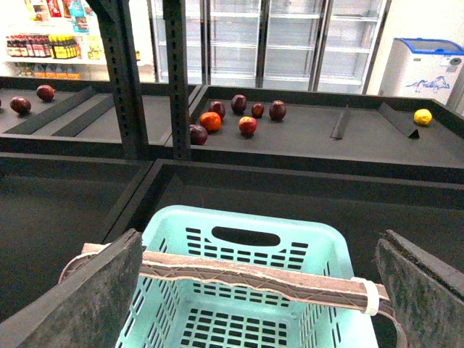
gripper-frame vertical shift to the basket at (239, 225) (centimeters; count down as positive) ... 23
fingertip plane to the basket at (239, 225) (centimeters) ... 29
